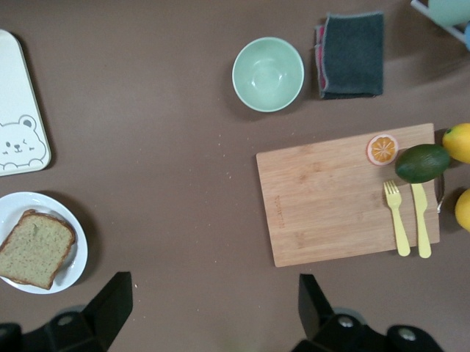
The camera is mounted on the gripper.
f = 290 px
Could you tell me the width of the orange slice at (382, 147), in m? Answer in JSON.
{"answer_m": 0.058}
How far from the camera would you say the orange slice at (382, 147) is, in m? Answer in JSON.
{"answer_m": 0.525}
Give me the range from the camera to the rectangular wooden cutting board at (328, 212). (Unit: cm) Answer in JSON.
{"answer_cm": 55.8}
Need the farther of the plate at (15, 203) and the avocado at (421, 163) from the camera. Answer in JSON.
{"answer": "plate"}
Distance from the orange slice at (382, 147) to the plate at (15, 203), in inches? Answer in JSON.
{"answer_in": 28.8}
